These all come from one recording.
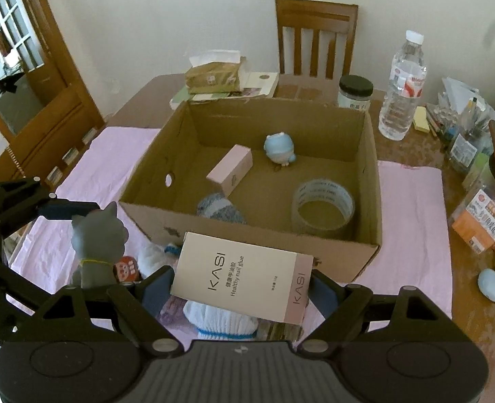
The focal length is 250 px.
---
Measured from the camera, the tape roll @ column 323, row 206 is 359 mm away.
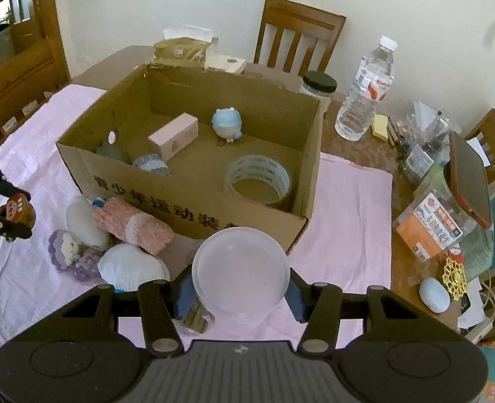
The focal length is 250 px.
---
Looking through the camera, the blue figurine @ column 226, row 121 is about 369 mm away.
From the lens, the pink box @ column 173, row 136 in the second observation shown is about 346 mm away.
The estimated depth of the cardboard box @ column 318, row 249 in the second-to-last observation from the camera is 232 mm.
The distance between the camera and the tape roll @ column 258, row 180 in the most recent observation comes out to 362 mm.
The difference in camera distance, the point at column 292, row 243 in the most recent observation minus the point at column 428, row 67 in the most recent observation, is -627 mm.
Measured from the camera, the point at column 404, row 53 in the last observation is 889 mm away.
